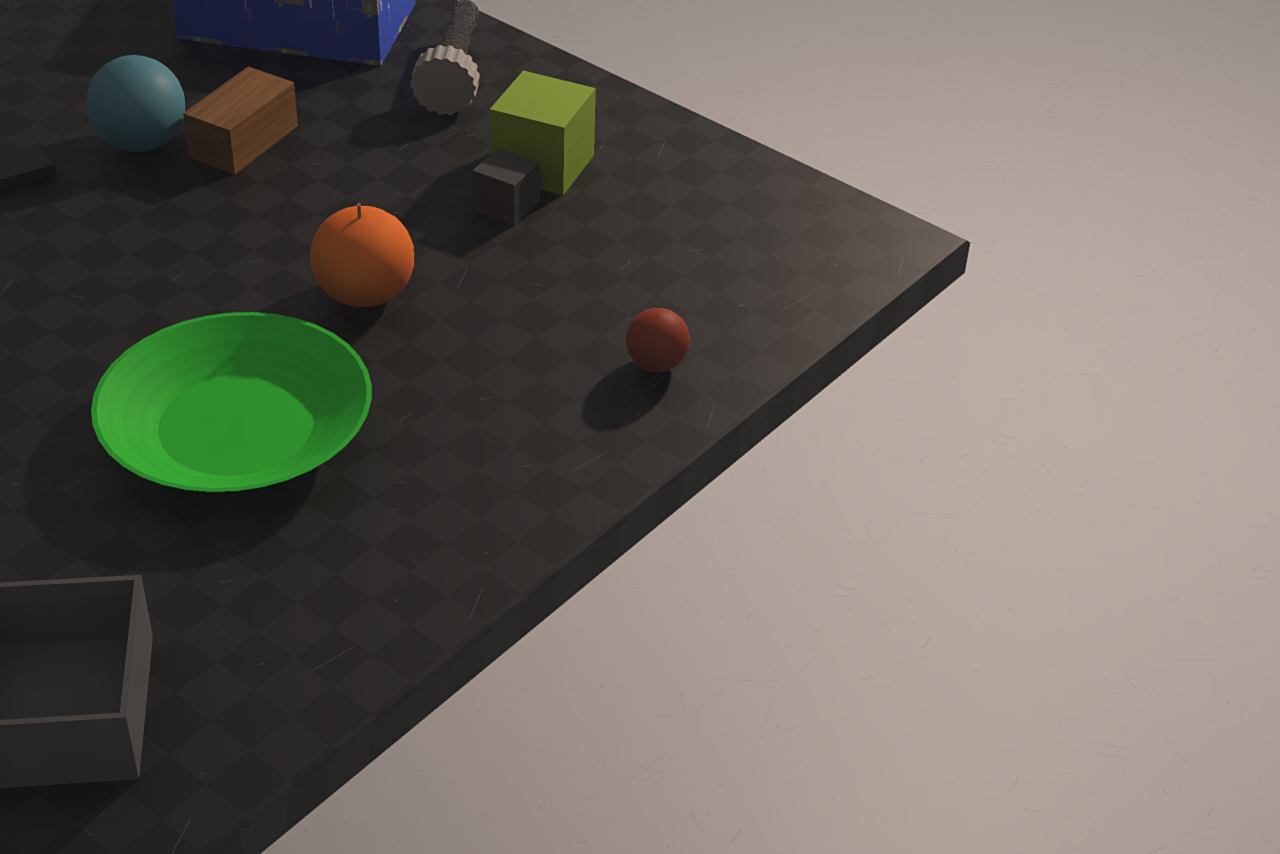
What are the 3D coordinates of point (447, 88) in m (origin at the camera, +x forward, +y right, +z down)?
(1.415, -0.139, -0.245)

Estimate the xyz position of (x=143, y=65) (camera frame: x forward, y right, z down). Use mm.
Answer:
(1343, -341, -248)

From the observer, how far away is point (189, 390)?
1.183 m

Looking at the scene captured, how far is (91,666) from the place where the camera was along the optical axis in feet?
3.336

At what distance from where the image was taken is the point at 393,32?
4.913 feet

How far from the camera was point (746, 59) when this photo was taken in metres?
2.930

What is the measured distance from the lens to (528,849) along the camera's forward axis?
183.8 cm

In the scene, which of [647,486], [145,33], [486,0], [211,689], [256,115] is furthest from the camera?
[486,0]

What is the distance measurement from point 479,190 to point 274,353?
0.206m

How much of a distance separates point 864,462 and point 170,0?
3.380 ft

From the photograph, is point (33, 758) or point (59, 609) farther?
point (59, 609)

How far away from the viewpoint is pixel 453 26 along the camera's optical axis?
1.463 metres

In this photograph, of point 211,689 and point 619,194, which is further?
point 619,194

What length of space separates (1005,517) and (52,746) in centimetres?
143.9

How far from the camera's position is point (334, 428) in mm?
1149

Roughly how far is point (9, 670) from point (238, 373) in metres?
0.256

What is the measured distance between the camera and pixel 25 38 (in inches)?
58.62
